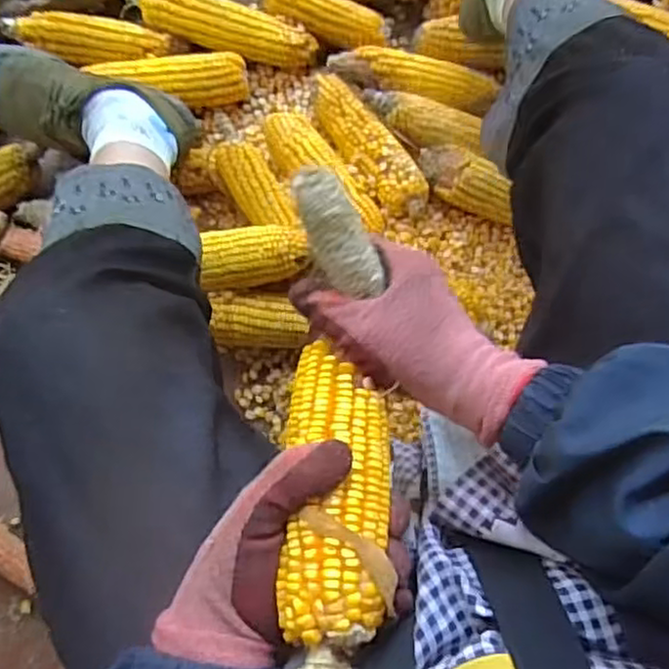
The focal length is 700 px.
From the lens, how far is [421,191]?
2.451 feet

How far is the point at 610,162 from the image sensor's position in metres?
0.40

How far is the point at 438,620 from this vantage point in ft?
1.11

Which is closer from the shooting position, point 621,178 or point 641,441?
point 641,441

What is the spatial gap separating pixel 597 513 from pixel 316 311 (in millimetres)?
168

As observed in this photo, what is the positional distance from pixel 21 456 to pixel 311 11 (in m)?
0.61

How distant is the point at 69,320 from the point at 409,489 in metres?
0.23

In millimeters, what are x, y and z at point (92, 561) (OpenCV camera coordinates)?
(-129, 120, 373)

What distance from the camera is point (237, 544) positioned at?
1.084 feet

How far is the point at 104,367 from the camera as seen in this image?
0.38m

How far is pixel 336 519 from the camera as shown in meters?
0.32

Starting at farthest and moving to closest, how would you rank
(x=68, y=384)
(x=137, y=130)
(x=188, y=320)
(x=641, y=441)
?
(x=137, y=130), (x=188, y=320), (x=68, y=384), (x=641, y=441)

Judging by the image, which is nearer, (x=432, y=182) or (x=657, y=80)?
(x=657, y=80)

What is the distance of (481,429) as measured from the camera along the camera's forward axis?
0.35 meters

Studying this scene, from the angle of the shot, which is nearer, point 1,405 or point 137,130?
point 1,405

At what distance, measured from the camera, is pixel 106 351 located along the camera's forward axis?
1.274 feet

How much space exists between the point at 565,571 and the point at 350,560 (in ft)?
0.37

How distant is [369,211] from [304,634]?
50.0 cm

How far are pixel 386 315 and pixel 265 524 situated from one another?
0.12m

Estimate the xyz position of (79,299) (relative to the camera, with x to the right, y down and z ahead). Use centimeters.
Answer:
(-14.8, -2.0, 40.9)

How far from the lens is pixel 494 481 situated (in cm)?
38.6

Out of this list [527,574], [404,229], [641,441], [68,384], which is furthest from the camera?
[404,229]

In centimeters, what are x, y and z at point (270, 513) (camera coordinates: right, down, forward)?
(-3.0, 8.4, 32.8)
